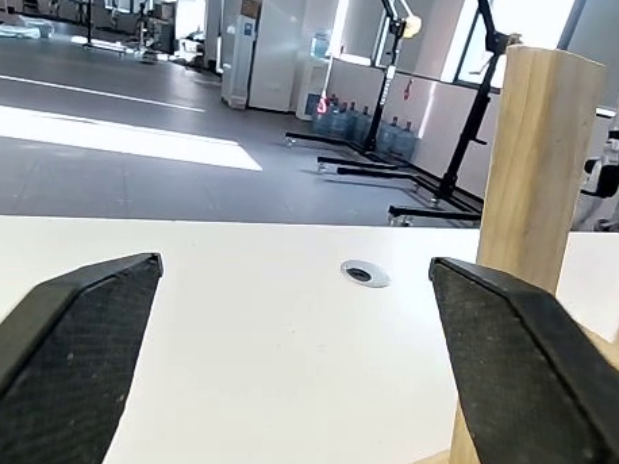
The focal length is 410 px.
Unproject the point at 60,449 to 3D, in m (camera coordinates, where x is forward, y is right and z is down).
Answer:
(0.061, -0.037, 0.032)

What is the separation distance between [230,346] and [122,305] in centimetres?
25.1

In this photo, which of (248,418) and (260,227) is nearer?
(248,418)

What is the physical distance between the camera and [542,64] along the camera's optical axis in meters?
0.14

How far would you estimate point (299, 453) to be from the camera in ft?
0.81

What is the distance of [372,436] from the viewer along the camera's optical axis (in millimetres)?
270

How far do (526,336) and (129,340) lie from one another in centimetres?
7.3

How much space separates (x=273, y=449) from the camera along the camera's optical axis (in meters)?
0.25

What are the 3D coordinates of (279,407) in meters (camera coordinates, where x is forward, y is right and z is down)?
(0.275, -0.020, 0.118)

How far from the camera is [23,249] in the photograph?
1.242 ft

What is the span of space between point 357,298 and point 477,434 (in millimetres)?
347

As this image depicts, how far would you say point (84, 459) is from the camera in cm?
6.7

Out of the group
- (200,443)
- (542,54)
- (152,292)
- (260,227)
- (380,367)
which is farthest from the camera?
(260,227)

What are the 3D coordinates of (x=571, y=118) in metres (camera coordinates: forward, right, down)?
(0.147, 0.093, -0.040)

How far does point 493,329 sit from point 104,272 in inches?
2.81

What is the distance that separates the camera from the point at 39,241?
1.299 ft

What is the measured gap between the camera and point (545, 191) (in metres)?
0.15

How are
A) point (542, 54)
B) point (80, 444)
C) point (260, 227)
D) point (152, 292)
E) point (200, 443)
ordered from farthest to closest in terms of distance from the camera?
point (260, 227) → point (200, 443) → point (542, 54) → point (152, 292) → point (80, 444)

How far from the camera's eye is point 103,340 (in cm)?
7.3

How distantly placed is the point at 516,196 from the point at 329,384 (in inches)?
8.14

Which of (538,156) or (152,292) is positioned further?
(538,156)

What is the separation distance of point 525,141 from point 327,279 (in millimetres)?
315

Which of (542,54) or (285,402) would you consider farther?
(285,402)
